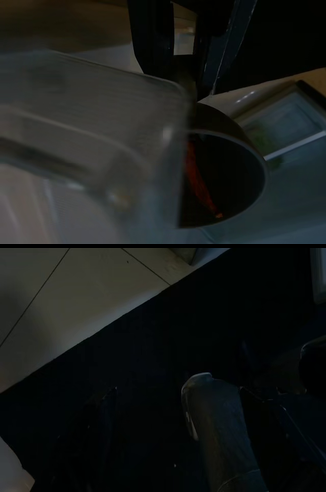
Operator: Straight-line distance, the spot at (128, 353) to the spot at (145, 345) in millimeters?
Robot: 60
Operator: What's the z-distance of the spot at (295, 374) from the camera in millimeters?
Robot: 384
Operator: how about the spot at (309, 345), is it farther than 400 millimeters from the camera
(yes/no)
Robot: No.
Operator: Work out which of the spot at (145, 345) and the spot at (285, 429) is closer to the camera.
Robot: spot at (285, 429)
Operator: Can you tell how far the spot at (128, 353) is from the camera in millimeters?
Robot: 645
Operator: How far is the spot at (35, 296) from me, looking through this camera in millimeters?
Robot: 639
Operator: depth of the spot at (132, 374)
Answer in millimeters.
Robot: 648
